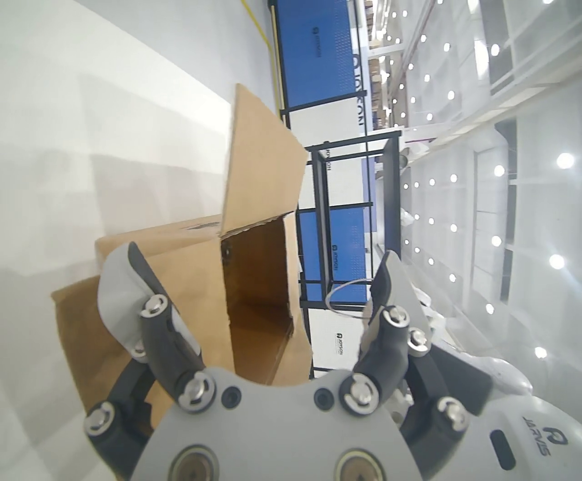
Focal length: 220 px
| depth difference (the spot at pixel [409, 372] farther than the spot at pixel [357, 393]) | 2.1 cm |
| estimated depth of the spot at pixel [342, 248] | 326.4 cm |
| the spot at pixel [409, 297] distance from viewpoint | 9.2 cm |
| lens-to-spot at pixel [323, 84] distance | 285.6 cm |
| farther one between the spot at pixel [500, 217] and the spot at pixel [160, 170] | the spot at pixel [500, 217] |
